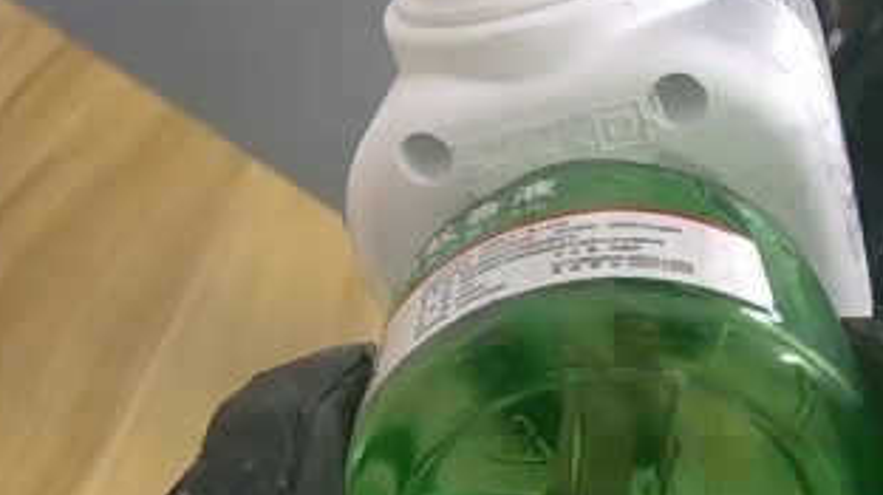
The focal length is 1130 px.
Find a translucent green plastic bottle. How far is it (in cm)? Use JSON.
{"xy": [621, 485], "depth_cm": 8.7}
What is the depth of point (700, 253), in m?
0.09
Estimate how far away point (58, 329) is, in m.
0.40
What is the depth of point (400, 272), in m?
0.11
